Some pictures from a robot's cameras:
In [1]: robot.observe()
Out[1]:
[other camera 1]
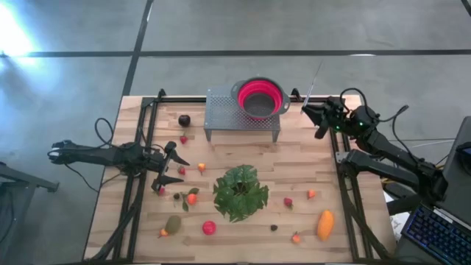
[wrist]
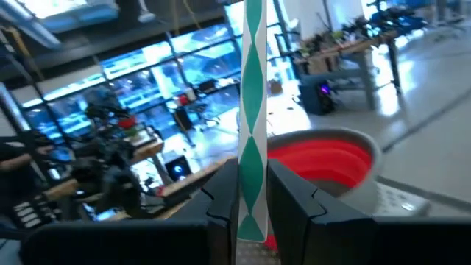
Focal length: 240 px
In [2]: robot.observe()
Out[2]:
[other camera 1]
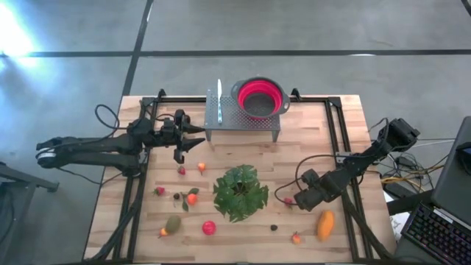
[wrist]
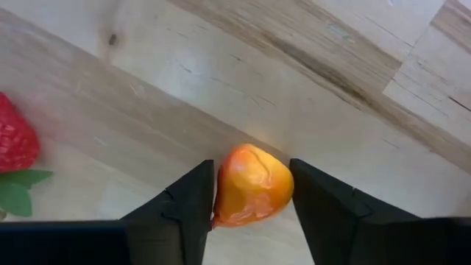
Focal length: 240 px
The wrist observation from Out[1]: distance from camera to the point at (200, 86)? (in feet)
14.6
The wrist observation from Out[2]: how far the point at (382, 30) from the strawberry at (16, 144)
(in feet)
0.5
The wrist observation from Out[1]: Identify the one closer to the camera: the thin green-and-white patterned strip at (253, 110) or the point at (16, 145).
thin green-and-white patterned strip at (253, 110)
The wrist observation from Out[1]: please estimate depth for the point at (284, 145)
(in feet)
1.2
